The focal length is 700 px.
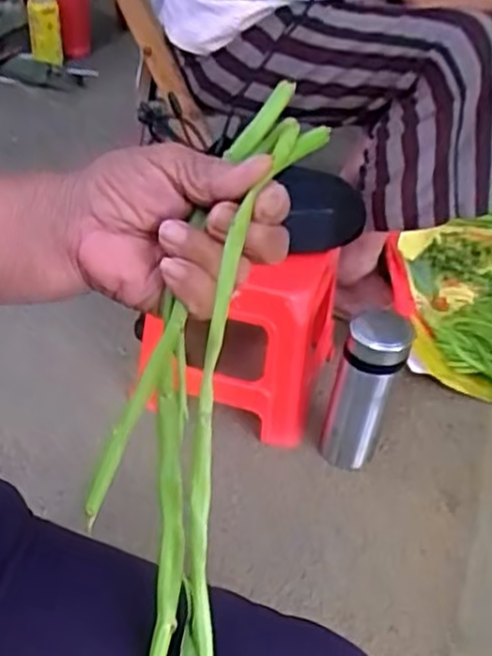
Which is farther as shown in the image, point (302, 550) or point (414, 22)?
point (414, 22)

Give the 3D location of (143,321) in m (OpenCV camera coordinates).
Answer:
(-0.173, -0.006, 1.170)

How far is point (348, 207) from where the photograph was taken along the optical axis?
3.479 ft

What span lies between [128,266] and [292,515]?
2.259 feet

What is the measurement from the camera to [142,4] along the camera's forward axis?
1271 mm

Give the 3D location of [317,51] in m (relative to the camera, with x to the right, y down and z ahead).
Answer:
(0.093, -0.380, 1.144)

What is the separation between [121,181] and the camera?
1.240 feet

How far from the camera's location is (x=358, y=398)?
0.98m

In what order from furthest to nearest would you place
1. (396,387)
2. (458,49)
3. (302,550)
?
(396,387) > (458,49) > (302,550)

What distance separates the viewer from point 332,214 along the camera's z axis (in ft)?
3.46

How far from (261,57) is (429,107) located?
0.26 metres

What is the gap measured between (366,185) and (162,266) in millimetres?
888

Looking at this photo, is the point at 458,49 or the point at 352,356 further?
the point at 458,49

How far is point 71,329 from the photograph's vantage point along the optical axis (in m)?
1.21

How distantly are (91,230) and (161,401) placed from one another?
95 millimetres

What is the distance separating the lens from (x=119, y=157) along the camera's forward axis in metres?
0.38

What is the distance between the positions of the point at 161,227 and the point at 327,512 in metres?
0.71

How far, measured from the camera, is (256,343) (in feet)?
4.07

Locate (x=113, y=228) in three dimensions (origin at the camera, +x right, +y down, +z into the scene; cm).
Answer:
(-7.1, -4.9, 37.7)

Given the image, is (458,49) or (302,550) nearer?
(302,550)

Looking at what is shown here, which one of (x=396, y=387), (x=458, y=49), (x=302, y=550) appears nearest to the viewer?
(x=302, y=550)

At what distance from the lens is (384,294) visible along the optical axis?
1305 millimetres

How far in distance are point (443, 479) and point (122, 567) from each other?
747 millimetres
